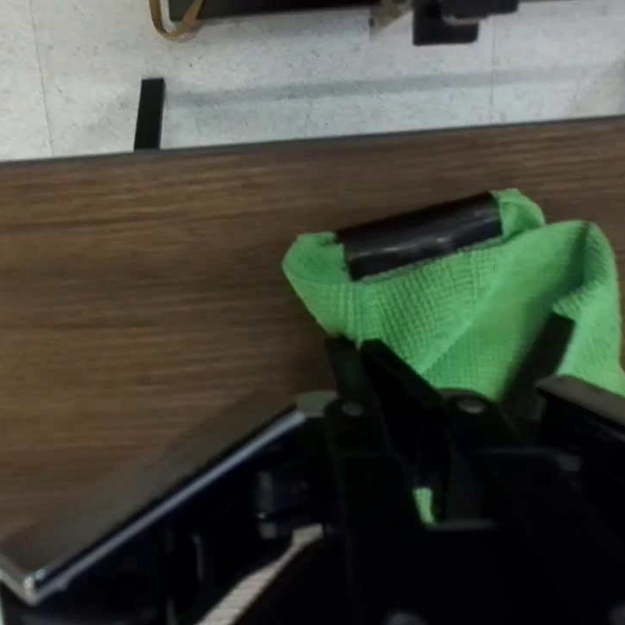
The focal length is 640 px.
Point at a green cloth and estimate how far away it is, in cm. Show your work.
Pixel: (457, 309)
Edge pixels: (299, 295), (618, 293)
Apparent size = √((618 − 299)² + (295 − 293)²) = 319 px
Physical size ≈ 9.8 cm
Distance = focal length × physical size ÷ apparent size = 640 × 9.8 ÷ 319 = 19.7 cm
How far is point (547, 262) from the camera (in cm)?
19.8
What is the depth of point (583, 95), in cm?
83.8
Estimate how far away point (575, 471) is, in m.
0.112
